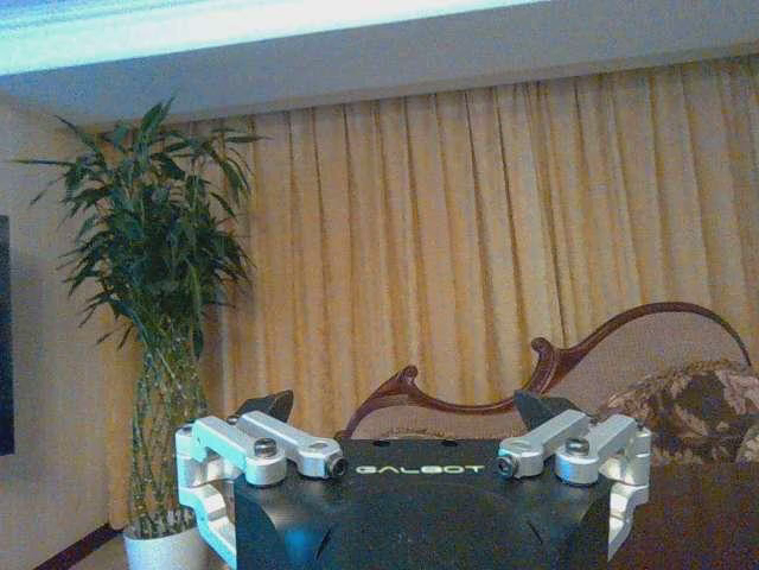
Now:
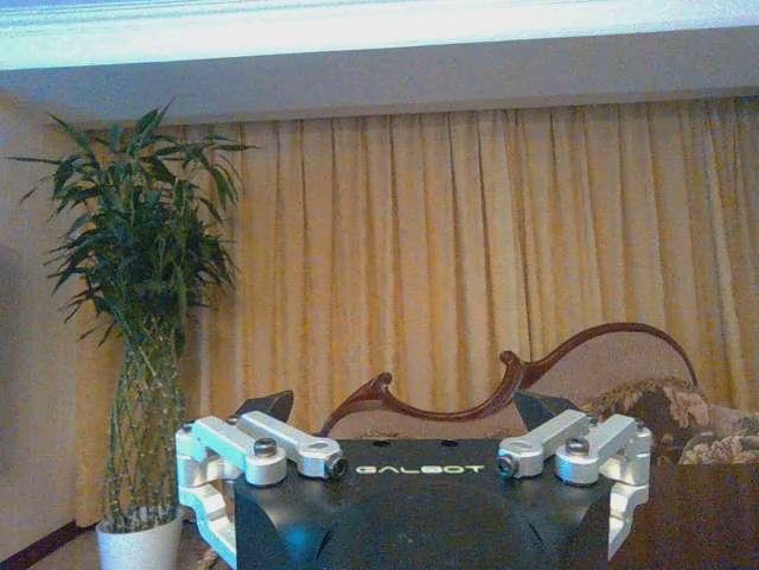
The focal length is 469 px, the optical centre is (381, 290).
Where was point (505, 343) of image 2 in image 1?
[537, 330]
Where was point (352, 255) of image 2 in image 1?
[372, 246]
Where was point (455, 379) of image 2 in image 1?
[485, 370]
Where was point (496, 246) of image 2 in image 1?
[522, 228]
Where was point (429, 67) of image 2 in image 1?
[443, 40]
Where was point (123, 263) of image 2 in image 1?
[136, 263]
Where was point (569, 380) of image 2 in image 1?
[608, 367]
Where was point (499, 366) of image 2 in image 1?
[531, 354]
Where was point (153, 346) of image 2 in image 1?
[171, 347]
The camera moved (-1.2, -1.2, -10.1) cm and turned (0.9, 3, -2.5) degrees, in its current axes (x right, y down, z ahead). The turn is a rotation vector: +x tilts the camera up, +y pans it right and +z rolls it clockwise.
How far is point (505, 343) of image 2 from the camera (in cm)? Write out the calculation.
Same point in image 1: (537, 330)
Lens distortion: small
With the camera's turn undone = (537, 330) rotated by (-0.9, -3, 2.5) degrees = (508, 343)
Parallax in x = 508 - 505 = 3 px, too small to triangulate
Depth: about 254.7 cm
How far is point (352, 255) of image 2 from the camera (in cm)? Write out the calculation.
Same point in image 1: (372, 246)
Lens distortion: small
With the camera's turn undone = (372, 246) rotated by (-0.9, -3, 2.5) degrees = (349, 252)
Parallax in x = 349 - 352 = -3 px, too small to triangulate
Depth: about 267.5 cm
